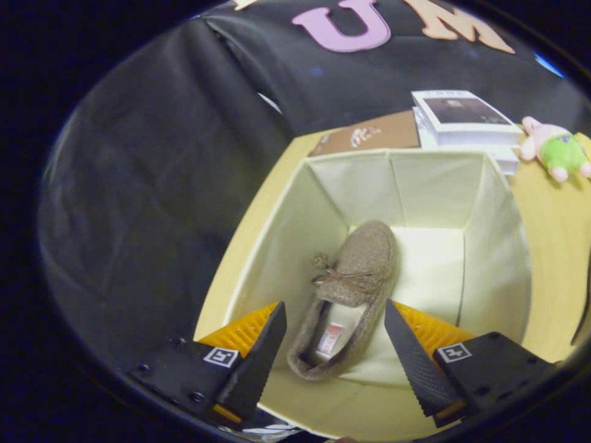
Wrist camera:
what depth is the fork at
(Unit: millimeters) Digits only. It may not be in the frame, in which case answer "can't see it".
can't see it
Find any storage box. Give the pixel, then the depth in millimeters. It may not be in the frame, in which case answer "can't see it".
<497, 246>, 93 millimetres
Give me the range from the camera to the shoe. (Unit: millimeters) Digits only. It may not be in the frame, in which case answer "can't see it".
189
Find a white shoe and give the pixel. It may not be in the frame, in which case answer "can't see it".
can't see it
